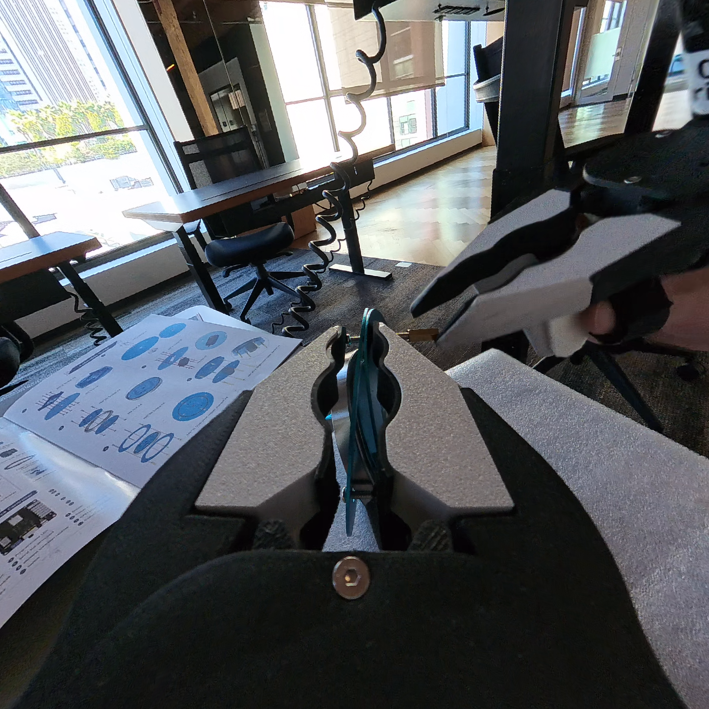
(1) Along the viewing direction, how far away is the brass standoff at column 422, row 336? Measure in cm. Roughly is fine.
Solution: 16 cm
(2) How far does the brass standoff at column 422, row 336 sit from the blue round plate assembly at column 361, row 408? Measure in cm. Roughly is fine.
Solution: 5 cm
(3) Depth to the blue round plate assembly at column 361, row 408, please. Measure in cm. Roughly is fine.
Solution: 13 cm
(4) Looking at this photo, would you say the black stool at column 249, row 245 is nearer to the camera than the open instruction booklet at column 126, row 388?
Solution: nope
